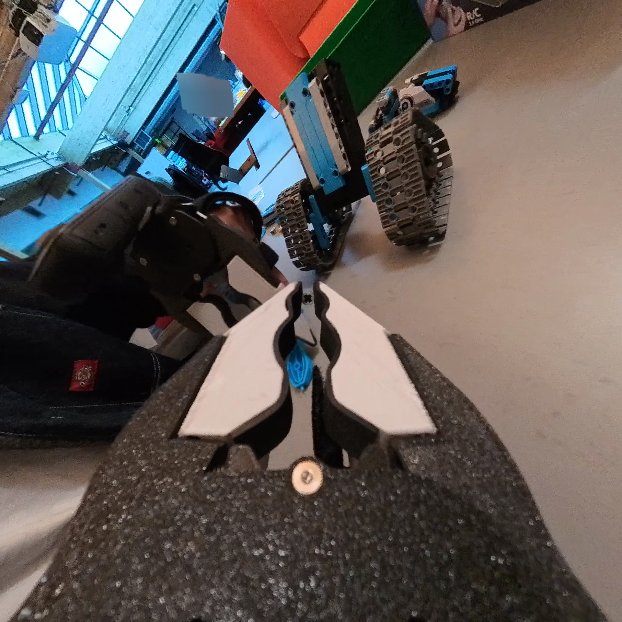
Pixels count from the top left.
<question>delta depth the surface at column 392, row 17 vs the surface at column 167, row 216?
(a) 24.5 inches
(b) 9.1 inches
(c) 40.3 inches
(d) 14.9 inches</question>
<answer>b</answer>
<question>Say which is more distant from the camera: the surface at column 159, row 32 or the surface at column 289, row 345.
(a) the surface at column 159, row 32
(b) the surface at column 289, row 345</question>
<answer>a</answer>
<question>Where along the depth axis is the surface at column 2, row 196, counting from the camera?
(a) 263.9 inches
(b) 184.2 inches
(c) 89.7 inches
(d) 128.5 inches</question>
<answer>b</answer>
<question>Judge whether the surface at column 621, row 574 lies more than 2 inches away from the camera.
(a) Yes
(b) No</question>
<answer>a</answer>
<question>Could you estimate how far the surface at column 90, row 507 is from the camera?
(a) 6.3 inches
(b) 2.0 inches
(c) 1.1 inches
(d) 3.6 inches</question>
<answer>b</answer>
